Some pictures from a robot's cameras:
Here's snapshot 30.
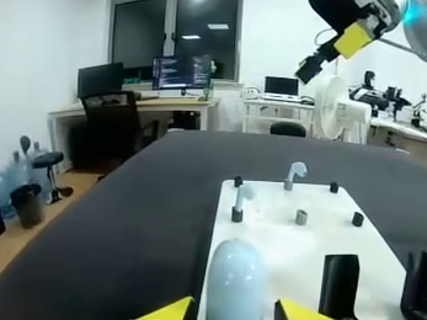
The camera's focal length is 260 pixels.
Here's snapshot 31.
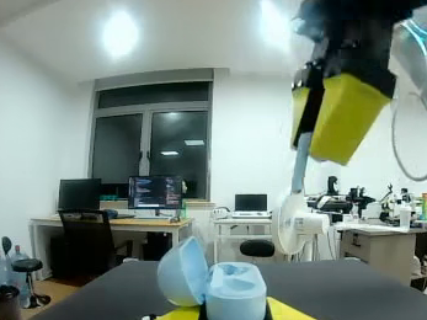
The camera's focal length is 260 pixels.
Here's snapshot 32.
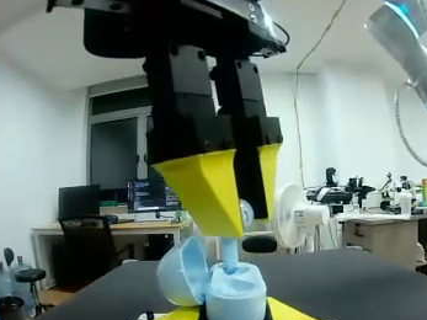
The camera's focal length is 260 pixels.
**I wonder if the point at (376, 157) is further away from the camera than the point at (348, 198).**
Yes.

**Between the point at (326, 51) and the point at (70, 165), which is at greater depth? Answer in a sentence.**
Of the point at (326, 51) and the point at (70, 165), the one sitting further away is the point at (70, 165).

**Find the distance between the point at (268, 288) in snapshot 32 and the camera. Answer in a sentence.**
In camera coordinates, the point at (268, 288) in snapshot 32 has a depth of 0.41 meters.

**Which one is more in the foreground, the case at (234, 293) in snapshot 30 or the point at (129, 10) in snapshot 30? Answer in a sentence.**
Of the two, the case at (234, 293) in snapshot 30 and the point at (129, 10) in snapshot 30, the one nearest the camera is the case at (234, 293) in snapshot 30.

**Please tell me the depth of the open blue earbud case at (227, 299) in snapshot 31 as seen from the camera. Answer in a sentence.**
Measured from the camera, the open blue earbud case at (227, 299) in snapshot 31 is 0.09 meters away.

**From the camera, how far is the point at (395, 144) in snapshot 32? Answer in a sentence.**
The picture puts the point at (395, 144) in snapshot 32 at a depth of 2.55 meters.

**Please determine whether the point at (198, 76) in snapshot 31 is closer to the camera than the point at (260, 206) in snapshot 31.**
No.

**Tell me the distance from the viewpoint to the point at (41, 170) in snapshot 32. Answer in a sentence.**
The estimated depth of the point at (41, 170) in snapshot 32 from the camera is 2.36 meters.

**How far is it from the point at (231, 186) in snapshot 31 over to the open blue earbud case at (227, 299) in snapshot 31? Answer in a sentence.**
The actual distance between the point at (231, 186) in snapshot 31 and the open blue earbud case at (227, 299) in snapshot 31 is close to 2.76 meters.

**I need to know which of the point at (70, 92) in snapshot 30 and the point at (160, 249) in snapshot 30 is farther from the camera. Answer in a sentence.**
As for the point at (70, 92) in snapshot 30 and the point at (160, 249) in snapshot 30, the farther away is the point at (70, 92) in snapshot 30.

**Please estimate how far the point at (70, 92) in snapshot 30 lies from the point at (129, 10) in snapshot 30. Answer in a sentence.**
The straight-line distance between the point at (70, 92) in snapshot 30 and the point at (129, 10) in snapshot 30 is 1.22 meters.

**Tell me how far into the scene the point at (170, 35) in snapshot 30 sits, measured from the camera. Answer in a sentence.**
From the lens, the point at (170, 35) in snapshot 30 is about 2.72 meters away.

